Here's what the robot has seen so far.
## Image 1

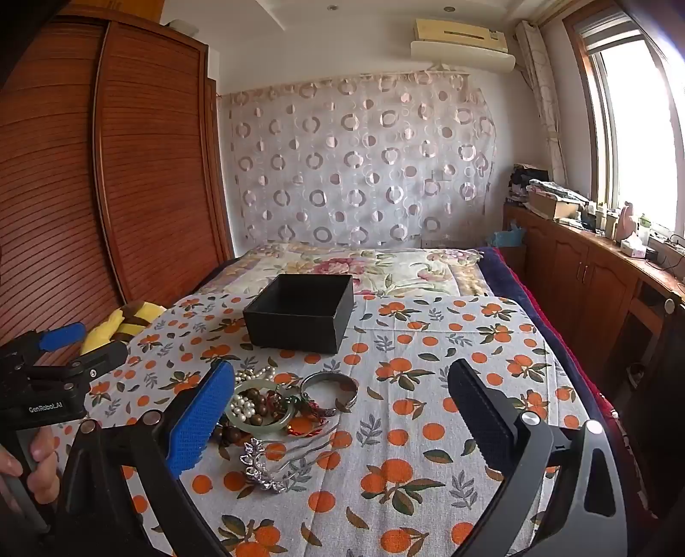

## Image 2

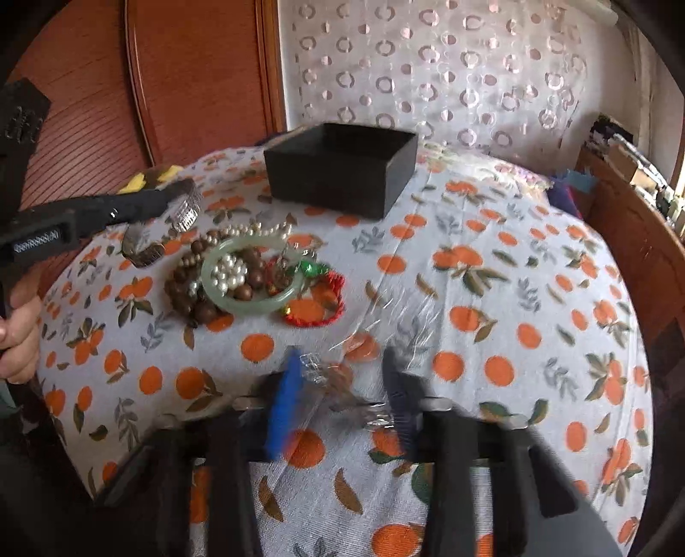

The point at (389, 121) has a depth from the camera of 1764 millimeters.
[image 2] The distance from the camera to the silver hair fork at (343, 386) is 134 millimeters.
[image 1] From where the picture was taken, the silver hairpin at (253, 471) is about 173 millimeters away.
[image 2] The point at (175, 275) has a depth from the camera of 178 millimeters.
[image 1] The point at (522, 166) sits 1559 millimeters from the camera.
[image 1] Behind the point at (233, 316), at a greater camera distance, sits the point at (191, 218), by 710 millimeters.
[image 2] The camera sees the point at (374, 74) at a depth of 1503 millimeters.
